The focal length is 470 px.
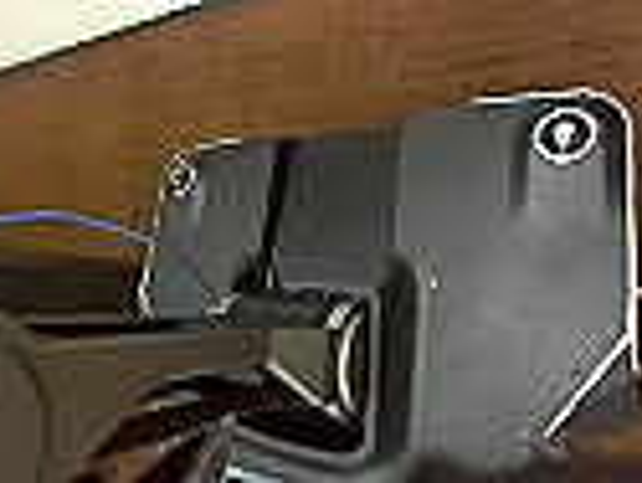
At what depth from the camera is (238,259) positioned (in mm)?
656

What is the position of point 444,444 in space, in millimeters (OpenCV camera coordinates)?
(122, 202, 466)

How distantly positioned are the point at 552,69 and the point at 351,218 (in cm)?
35.5

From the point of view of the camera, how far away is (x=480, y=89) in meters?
0.754

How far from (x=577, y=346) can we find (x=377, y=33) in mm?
617

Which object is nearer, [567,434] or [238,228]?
[567,434]

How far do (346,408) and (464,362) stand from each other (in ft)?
0.423

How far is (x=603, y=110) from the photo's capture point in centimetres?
46.4

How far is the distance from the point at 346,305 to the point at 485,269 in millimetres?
149

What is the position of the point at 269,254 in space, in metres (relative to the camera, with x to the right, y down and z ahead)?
(-0.073, 0.018, 0.655)

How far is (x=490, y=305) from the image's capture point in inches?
18.88

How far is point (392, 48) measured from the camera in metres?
0.801

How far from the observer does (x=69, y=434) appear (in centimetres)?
22.4

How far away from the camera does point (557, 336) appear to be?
1.472 feet

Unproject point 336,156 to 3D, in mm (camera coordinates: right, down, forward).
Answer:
(22, -123, 670)

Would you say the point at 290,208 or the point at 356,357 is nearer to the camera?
the point at 356,357

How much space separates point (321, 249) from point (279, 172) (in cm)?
13.4

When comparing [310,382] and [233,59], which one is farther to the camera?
[233,59]

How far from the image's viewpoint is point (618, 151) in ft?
1.491

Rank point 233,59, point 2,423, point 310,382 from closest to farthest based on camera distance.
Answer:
point 2,423, point 310,382, point 233,59

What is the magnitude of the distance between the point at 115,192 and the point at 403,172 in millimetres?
853

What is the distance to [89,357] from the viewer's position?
0.772 ft

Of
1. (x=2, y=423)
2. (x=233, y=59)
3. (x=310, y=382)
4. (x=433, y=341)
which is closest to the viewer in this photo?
(x=2, y=423)
